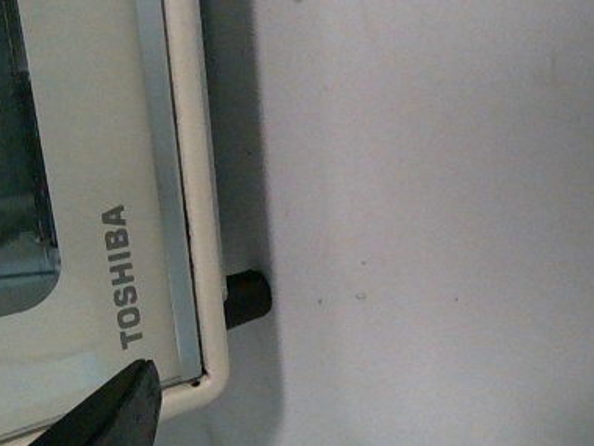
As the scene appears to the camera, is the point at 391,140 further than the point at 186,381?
No

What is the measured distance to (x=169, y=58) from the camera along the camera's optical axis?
0.533ft

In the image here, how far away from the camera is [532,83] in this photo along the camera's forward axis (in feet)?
0.359

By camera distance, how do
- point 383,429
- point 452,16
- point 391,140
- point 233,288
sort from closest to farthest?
point 452,16
point 391,140
point 383,429
point 233,288

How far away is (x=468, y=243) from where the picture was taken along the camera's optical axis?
13.1 centimetres

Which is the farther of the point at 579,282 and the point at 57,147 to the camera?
the point at 57,147

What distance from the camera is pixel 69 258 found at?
6.35 inches

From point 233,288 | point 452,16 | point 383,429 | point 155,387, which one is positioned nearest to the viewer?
point 155,387

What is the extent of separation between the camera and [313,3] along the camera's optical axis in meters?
0.162

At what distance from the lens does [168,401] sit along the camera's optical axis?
0.587 ft

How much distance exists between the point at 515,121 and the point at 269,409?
0.157m

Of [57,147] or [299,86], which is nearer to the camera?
[57,147]

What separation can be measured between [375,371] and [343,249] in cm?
3.5

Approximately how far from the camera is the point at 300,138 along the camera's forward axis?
7.05 inches

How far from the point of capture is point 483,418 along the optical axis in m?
0.136

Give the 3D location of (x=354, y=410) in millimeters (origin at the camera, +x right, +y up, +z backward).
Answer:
(17, -55, -183)

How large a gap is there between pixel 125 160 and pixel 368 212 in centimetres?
6.3

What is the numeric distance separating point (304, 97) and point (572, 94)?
0.278ft

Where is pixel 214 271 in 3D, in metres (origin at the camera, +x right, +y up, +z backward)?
(-0.023, -0.014, -0.178)

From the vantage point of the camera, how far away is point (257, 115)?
0.650 ft

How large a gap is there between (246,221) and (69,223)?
0.071 meters

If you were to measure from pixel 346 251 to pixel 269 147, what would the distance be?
0.045 metres

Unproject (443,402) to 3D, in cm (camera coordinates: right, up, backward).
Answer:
(3.5, -4.3, -14.7)
